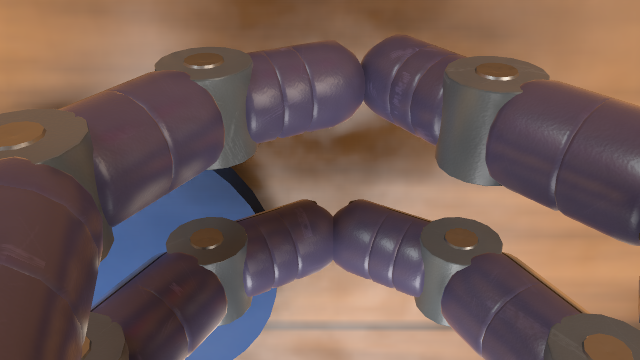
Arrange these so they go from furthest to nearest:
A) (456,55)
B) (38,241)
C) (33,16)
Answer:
(33,16)
(456,55)
(38,241)

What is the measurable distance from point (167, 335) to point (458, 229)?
71mm

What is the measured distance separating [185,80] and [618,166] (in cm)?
7.4

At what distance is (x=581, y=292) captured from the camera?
199mm

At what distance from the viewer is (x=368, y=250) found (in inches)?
5.76

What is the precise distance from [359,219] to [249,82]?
0.164 ft

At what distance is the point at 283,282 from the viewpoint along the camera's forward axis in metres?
0.148

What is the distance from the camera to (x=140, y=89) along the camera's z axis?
10.3 centimetres

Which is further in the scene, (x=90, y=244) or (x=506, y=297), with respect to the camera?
(x=506, y=297)

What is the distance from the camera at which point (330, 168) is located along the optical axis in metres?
0.175

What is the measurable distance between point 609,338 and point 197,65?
0.307 feet

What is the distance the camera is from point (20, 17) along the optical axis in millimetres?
153

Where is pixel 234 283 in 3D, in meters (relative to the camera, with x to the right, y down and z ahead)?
(-0.020, 0.024, 0.139)

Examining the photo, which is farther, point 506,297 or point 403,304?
point 403,304

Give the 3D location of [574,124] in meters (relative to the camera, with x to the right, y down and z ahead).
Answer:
(0.041, -0.009, 0.096)

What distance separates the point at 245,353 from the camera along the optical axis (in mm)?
216

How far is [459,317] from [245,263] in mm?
50

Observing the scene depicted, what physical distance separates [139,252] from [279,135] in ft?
0.259

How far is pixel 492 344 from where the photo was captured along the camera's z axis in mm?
122

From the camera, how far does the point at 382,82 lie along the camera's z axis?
0.412 ft

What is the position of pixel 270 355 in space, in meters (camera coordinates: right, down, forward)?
(-0.018, 0.064, 0.216)

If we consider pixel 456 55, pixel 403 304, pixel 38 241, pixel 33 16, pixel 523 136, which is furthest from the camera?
pixel 403 304

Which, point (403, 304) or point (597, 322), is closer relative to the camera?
point (597, 322)
